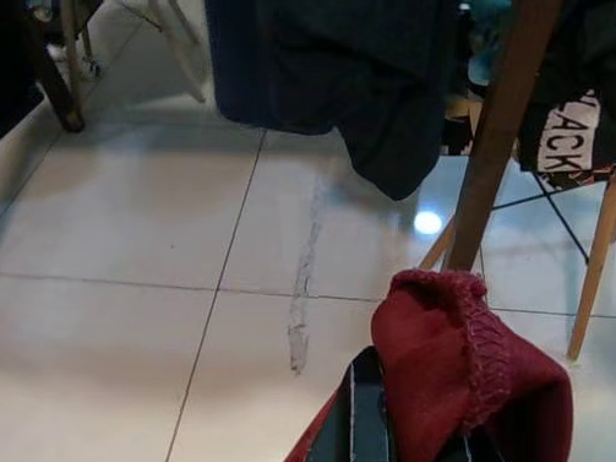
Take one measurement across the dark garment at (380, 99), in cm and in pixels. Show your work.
True size ≈ 17.4 cm
Opposite edges: (271, 99), (443, 99)
Size in pixels = 443 - 271 = 172 px
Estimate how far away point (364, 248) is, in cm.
110.3
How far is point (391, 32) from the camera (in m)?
0.422
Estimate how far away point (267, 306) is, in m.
1.006
